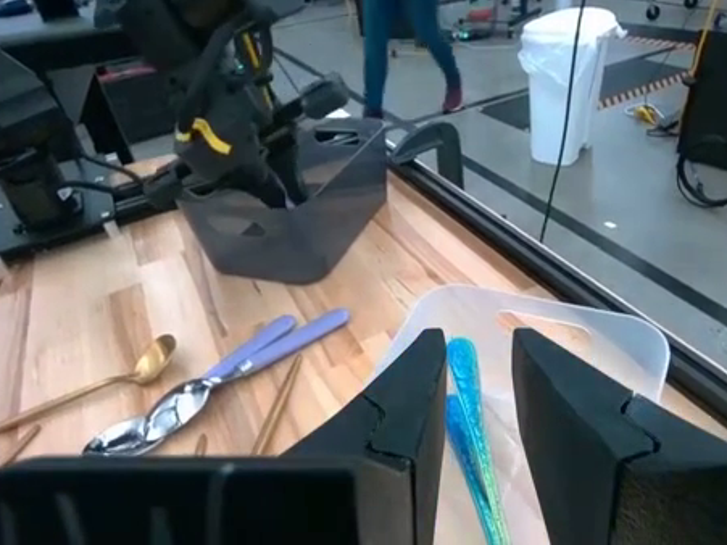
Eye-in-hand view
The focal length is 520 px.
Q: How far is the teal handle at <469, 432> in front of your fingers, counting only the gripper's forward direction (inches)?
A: Roughly 5.5 inches.
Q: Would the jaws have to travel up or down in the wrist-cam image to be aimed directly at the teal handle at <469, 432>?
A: Down.
